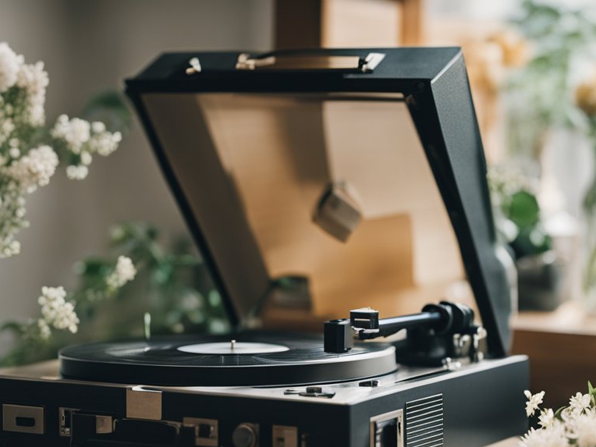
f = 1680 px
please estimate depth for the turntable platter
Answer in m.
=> ~1.46 meters
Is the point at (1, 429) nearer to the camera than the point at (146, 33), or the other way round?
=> the point at (1, 429)
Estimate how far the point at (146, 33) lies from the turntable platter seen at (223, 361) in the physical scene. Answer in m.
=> ~0.92 meters
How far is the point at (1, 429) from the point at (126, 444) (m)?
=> ~0.13 meters
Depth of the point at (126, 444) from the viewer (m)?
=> ~1.43 meters
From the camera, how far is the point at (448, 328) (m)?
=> ~1.55 meters
